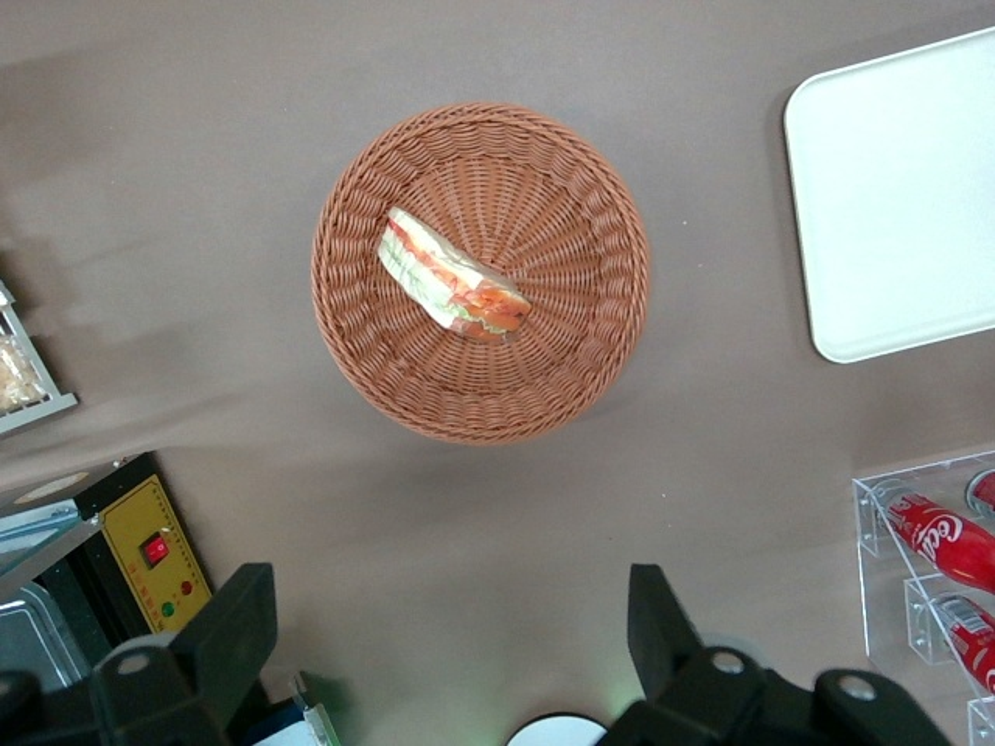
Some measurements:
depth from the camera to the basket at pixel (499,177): 54.1 centimetres
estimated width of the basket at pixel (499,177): 28.9 centimetres
